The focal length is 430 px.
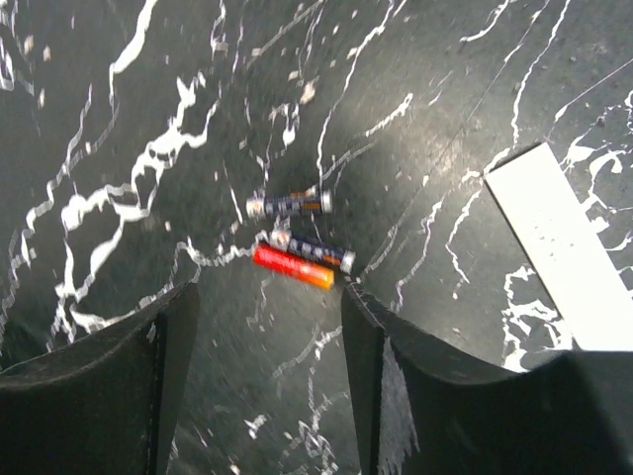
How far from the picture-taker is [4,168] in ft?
0.773

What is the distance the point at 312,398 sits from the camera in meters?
0.237

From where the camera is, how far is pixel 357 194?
21.2cm

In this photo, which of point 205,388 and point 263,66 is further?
point 205,388

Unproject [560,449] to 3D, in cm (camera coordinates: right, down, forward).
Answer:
(2.0, 1.7, 3.6)

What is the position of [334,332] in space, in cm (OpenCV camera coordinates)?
(0.9, 5.0, 22.8)

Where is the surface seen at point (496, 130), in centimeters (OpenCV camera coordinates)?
(8.1, -4.8, 19.9)

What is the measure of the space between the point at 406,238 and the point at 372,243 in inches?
0.67

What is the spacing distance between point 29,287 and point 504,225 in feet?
0.882

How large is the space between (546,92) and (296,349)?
0.563 feet

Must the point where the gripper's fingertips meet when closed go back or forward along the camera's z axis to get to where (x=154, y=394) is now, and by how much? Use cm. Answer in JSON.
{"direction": "back", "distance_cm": 5.6}

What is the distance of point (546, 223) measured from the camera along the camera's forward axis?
0.200 meters

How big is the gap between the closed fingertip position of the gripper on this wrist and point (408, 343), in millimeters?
68

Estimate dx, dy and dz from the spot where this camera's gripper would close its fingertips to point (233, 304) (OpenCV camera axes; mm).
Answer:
(-28, 17, 84)

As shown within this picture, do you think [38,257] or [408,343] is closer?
[408,343]

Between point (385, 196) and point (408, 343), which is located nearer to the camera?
point (408, 343)

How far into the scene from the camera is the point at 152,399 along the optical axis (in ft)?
0.299

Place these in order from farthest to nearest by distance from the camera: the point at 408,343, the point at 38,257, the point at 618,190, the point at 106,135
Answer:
the point at 38,257
the point at 106,135
the point at 618,190
the point at 408,343

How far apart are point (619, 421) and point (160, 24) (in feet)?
0.773

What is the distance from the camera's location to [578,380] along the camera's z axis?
3.4 centimetres

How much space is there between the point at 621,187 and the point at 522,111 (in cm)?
5.5

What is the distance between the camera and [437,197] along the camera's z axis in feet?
0.682

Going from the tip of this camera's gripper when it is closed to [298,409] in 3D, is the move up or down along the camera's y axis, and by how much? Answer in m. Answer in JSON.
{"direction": "down", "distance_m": 0.077}

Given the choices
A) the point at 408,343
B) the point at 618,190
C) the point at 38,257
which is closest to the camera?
the point at 408,343

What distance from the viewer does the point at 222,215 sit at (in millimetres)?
224

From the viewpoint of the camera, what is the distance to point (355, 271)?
0.722 ft

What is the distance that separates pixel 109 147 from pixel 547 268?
22.9cm
